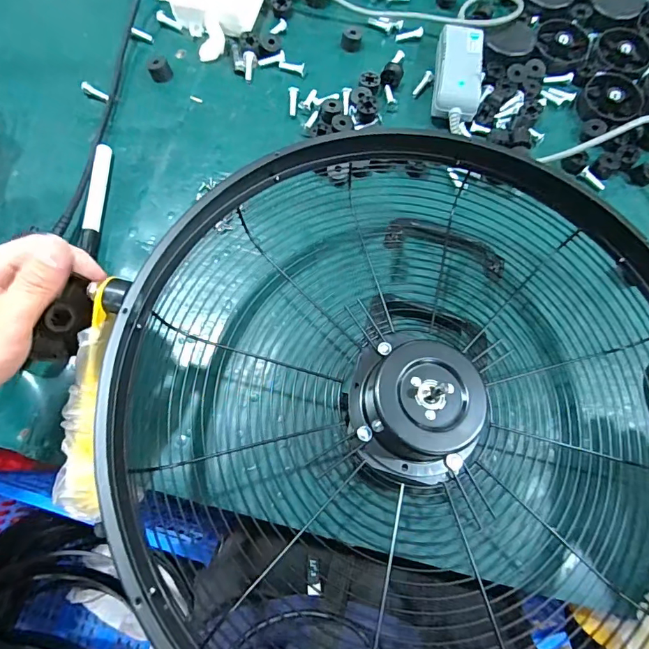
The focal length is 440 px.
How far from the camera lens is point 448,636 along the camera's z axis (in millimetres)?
403

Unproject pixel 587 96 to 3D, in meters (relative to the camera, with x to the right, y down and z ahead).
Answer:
(0.310, -0.269, 0.514)

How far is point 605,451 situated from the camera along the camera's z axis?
1.380 ft

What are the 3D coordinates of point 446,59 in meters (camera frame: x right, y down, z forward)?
(0.137, -0.297, 0.489)

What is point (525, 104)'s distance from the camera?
507 millimetres

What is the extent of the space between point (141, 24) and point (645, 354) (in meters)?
0.684

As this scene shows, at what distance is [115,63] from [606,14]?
59.8cm

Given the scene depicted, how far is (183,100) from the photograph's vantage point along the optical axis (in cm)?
50.4

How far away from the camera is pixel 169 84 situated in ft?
1.668

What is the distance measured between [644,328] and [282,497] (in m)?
0.350

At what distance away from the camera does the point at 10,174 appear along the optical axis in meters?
0.478

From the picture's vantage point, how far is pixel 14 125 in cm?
49.6

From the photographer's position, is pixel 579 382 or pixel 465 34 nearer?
pixel 579 382

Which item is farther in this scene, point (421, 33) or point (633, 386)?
point (421, 33)

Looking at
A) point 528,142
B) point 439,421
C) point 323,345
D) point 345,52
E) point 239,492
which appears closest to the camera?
point 439,421

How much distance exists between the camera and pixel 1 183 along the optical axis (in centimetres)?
47.5

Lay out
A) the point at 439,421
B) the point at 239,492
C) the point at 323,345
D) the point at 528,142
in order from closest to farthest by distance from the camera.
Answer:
the point at 439,421
the point at 239,492
the point at 323,345
the point at 528,142

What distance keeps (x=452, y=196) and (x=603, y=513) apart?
329 millimetres

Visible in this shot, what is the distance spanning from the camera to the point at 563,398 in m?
0.437

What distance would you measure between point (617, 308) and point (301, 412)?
0.989 feet

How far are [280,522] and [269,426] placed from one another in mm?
84

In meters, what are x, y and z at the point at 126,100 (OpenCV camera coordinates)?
(-0.227, -0.257, 0.501)

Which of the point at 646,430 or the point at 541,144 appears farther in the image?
the point at 541,144
